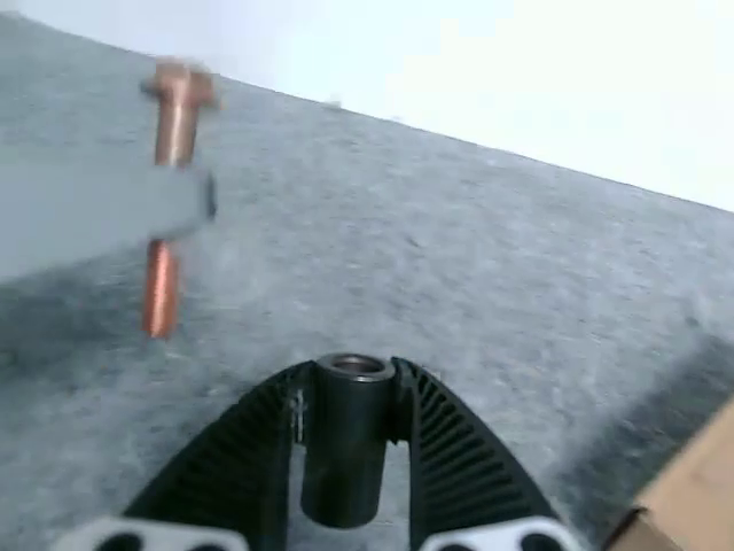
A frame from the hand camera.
<question>Of the black sleeve located at (x=344, y=448) and the point at (x=162, y=455), which sits deeper in the scene?</question>
<answer>point at (x=162, y=455)</answer>
<question>is the point at (x=677, y=83) more distant from the lens than the point at (x=57, y=441)
True or false?</question>
<answer>True</answer>
<question>Which has the larger distance to the camera, the point at (x=133, y=209) or the point at (x=622, y=25)?</question>
<answer>point at (x=622, y=25)</answer>
<question>Is the point at (x=194, y=272) more remote from the camera than the point at (x=653, y=520)? True or false?</question>
<answer>True</answer>
<question>how far away is the black sleeve located at (x=344, y=448) from the point at (x=133, y=209)
Answer in inches.</question>
<answer>2.7</answer>
<question>What is the distance between the point at (x=194, y=272) and the point at (x=653, y=520), measured point to point? Answer in inches.</question>
<answer>9.8</answer>
<question>Estimate, in the real 3D scene, the distance from the point at (x=57, y=441) to the point at (x=622, y=25). Answer in inches.</question>
<answer>16.5</answer>
